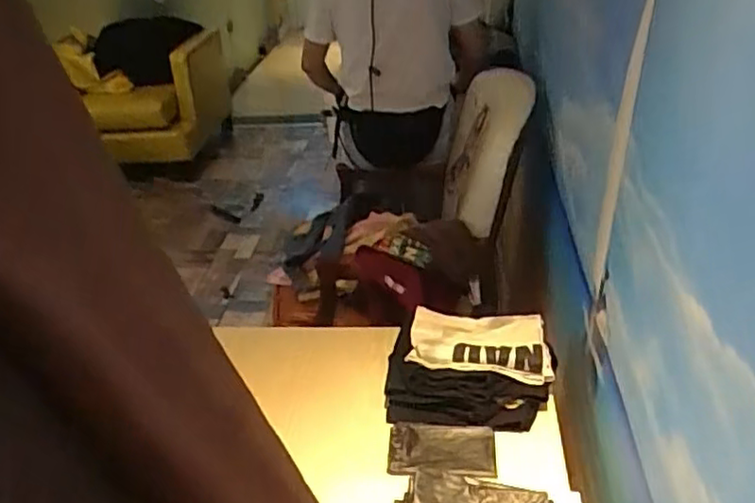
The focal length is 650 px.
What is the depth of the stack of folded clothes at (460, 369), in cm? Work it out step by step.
Edge pixels: (387, 369), (556, 369)
Real size ≈ 25.3 cm
Size in the image = 556 - 387 = 169 px
Distance = focal length × real size / size in the image = 650 × 25.3 / 169 = 97.3 cm
